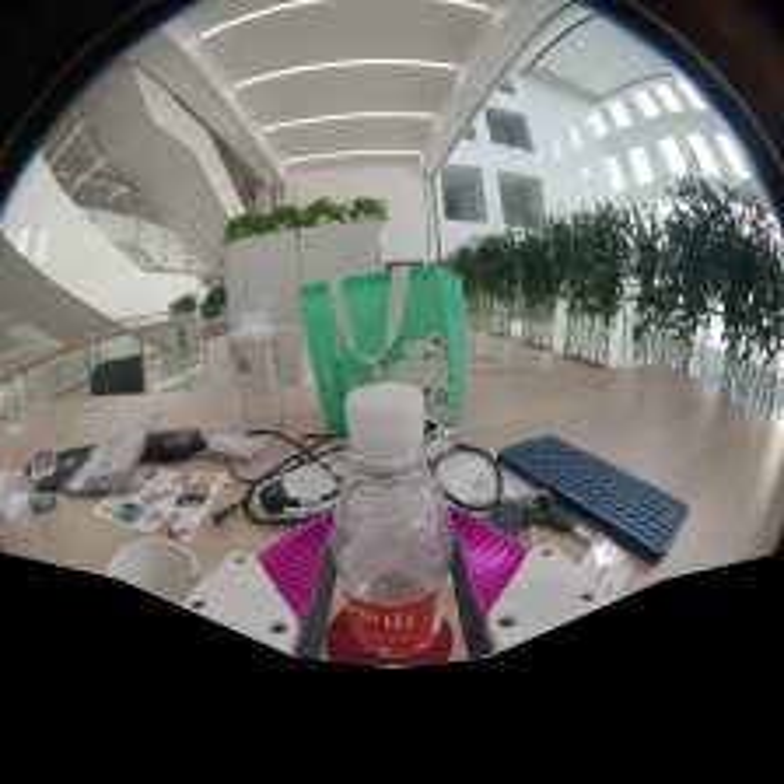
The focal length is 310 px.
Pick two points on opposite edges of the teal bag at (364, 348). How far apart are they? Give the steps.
Actual size ≈ 24.4 cm
Endpoints: (308, 352), (458, 342)
Size in pixels = √((458 - 308)² + (352 - 342)²) = 150 px
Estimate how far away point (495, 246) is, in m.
3.53
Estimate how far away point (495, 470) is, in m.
0.36
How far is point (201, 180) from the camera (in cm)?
391.3
